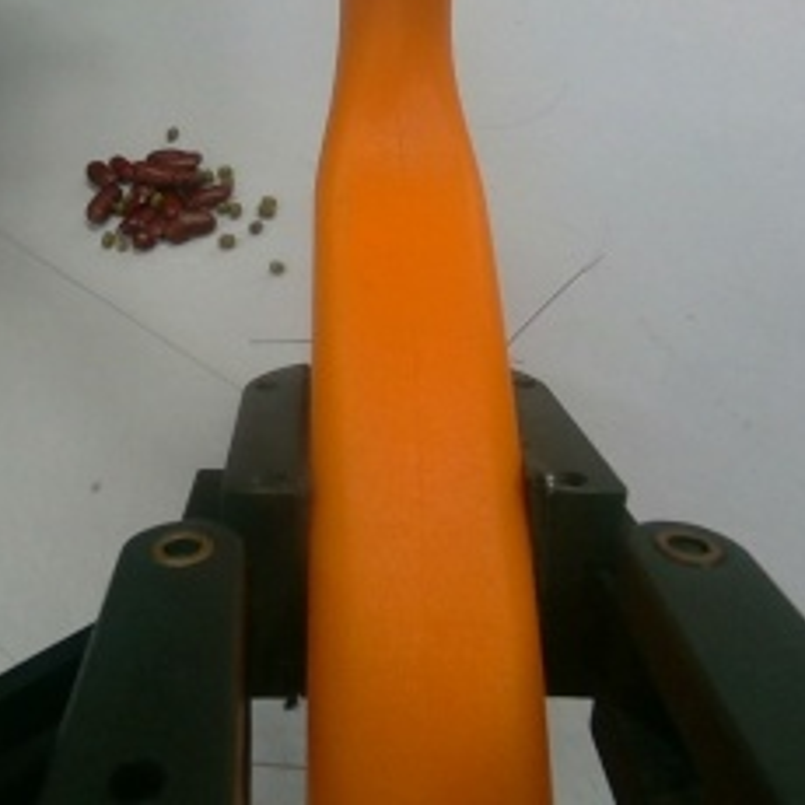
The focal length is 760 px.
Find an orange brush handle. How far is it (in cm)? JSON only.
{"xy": [421, 645], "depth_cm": 7.2}
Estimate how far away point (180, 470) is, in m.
0.21
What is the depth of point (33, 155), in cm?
29.1
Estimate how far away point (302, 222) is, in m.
0.26
